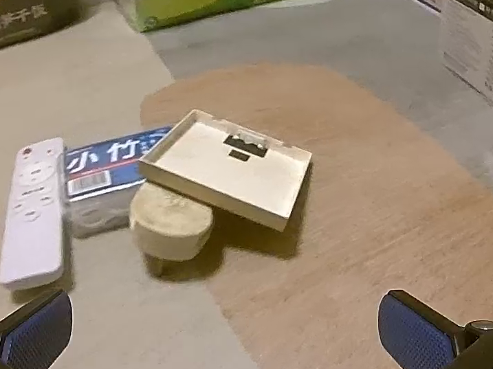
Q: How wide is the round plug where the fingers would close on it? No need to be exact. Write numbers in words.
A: Four centimetres.
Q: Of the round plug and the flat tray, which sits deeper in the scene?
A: The flat tray.
